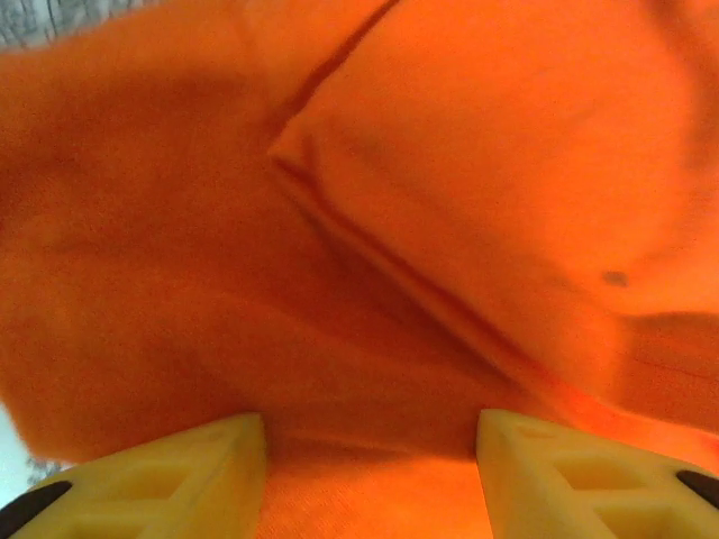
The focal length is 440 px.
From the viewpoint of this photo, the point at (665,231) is 9.7 centimeters away.
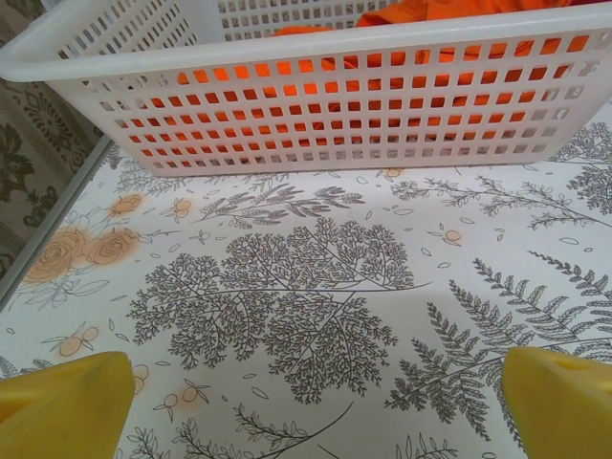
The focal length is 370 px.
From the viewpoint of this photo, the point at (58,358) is 19.3 centimeters away.
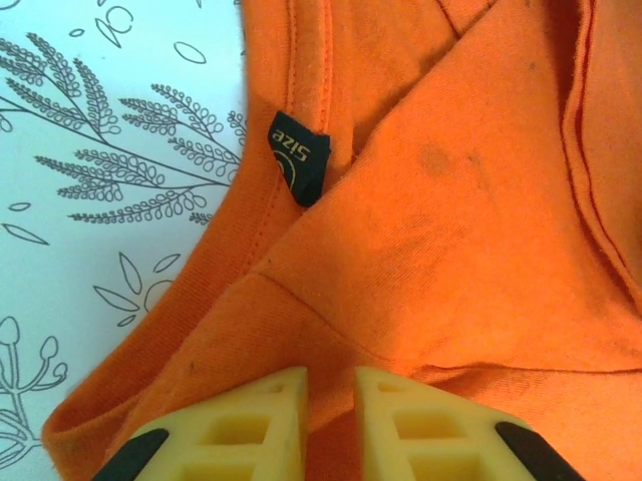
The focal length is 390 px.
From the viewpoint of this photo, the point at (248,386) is 7.9 centimeters away.
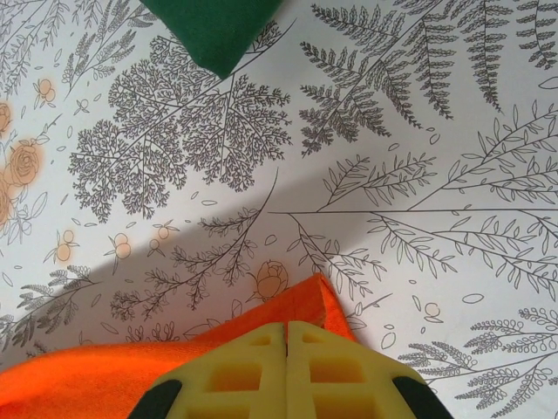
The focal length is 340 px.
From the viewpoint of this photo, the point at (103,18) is 20.2 centimeters away.
